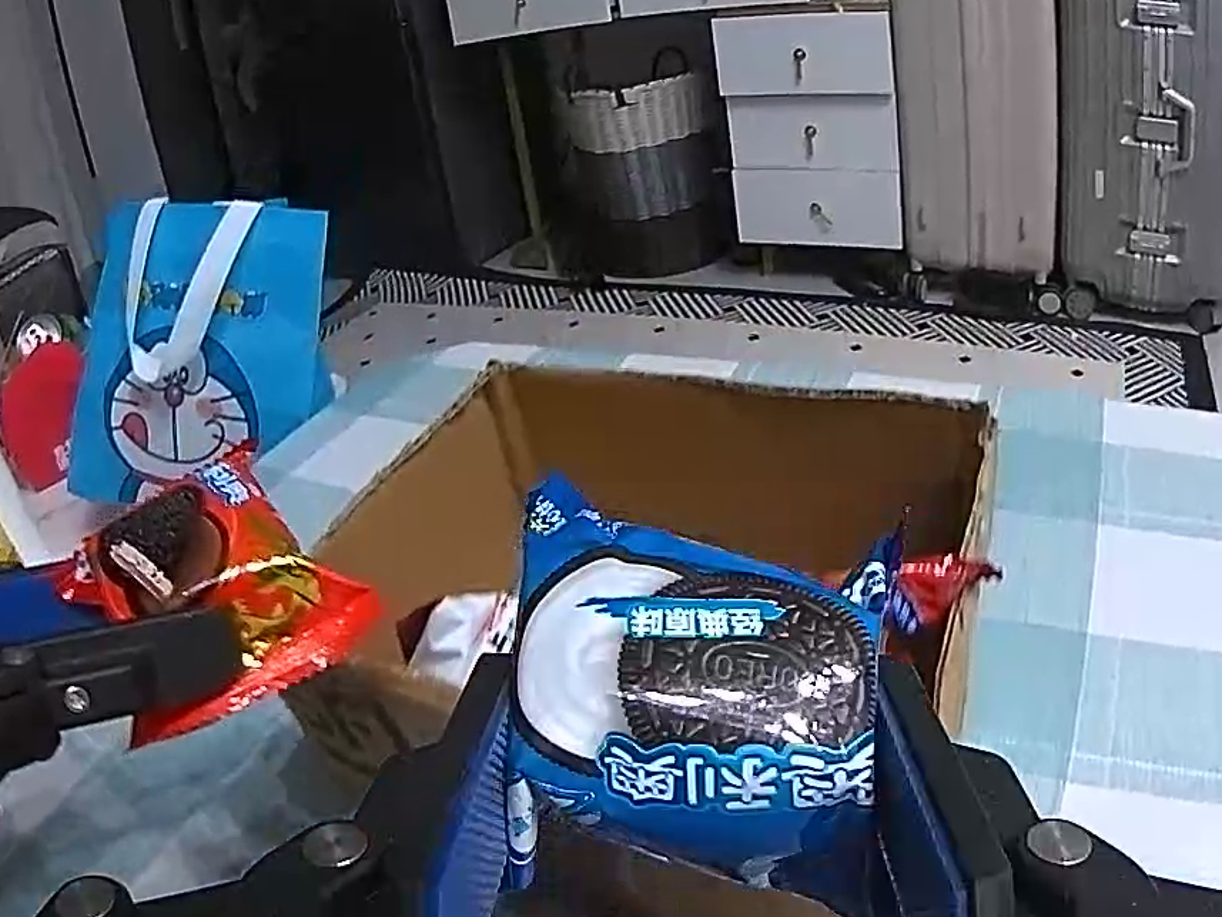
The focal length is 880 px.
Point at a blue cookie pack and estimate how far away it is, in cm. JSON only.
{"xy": [695, 696], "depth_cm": 10.5}
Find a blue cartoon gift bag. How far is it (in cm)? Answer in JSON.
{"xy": [204, 323], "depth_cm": 63.5}
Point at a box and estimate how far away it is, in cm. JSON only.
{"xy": [790, 477], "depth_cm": 35.5}
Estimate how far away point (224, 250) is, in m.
0.626
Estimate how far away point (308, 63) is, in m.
2.492
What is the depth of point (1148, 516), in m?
0.425
